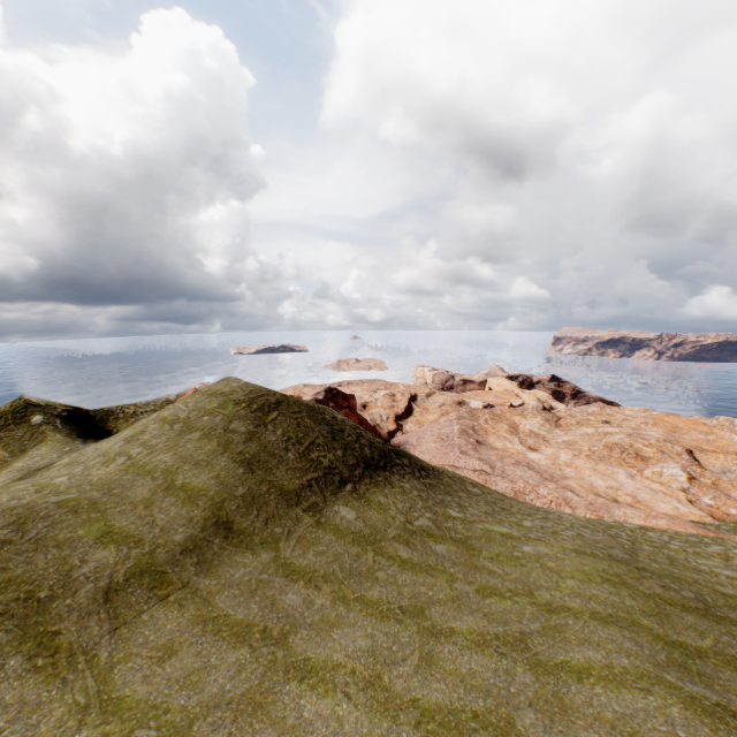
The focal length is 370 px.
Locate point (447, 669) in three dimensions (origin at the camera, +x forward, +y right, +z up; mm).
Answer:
(9266, 1983, -7572)

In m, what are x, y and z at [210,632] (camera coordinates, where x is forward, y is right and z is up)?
(10.46, -4.49, -7.50)

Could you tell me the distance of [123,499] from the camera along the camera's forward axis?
15.2m

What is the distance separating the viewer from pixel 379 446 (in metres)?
25.5

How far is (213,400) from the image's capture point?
22469mm

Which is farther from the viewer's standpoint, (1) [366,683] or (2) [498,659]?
(2) [498,659]

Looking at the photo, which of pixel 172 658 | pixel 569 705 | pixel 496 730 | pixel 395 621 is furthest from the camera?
pixel 395 621

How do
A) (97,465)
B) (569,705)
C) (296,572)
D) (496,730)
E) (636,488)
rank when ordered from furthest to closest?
(636,488), (97,465), (296,572), (569,705), (496,730)

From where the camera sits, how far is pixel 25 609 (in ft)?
33.3

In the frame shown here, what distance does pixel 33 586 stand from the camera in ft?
35.5

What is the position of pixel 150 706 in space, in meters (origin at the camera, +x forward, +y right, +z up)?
(8.20, -4.86, -7.52)

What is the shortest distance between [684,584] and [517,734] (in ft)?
42.4

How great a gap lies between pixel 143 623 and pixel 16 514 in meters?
7.16

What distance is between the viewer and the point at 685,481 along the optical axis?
32.6 m

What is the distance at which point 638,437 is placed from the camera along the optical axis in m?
41.5

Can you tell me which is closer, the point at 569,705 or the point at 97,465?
the point at 569,705

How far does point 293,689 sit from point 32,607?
306 inches

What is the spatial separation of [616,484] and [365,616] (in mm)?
30560

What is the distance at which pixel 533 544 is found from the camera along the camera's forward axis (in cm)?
1756

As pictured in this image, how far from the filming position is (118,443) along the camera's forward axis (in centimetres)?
1994

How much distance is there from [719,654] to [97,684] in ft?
54.2

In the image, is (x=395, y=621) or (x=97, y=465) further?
(x=97, y=465)

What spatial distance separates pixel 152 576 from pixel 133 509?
11.8ft
